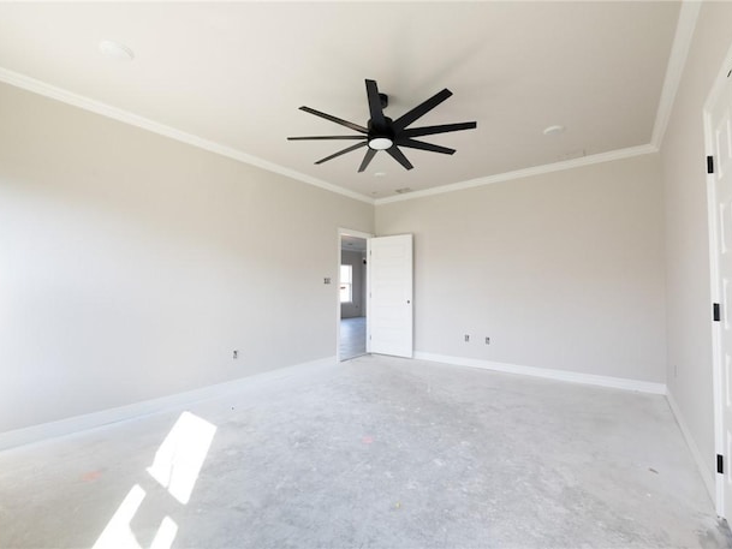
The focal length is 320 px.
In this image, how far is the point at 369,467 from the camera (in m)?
2.24

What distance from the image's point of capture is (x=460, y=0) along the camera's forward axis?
187 cm

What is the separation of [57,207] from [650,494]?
4921mm

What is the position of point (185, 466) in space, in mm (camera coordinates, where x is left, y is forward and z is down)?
(1278, 2285, 1368)

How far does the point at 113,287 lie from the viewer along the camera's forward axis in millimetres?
3098

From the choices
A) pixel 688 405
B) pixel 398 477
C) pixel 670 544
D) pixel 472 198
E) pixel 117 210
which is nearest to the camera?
pixel 670 544

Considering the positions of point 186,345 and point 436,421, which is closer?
point 436,421

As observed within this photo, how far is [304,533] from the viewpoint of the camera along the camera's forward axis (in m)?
1.66

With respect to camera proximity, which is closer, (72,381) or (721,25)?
(721,25)

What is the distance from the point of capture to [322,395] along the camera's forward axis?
374cm

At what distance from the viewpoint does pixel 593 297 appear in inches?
163

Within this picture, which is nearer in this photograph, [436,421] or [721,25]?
[721,25]

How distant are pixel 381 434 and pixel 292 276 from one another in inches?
105

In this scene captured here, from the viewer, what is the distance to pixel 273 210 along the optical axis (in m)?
4.51

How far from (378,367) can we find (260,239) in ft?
8.65

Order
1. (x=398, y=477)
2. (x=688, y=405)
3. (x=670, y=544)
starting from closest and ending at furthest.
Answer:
(x=670, y=544) < (x=398, y=477) < (x=688, y=405)

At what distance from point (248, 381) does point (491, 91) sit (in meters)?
4.16

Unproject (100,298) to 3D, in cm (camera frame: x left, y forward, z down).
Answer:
(248, 302, 23)

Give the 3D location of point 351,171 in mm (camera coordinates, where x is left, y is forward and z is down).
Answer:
(204, 4646, -1505)

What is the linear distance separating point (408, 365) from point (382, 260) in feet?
6.41

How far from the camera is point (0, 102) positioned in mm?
2580

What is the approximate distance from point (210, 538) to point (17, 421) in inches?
87.6

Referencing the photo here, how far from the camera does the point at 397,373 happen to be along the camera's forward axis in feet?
15.5
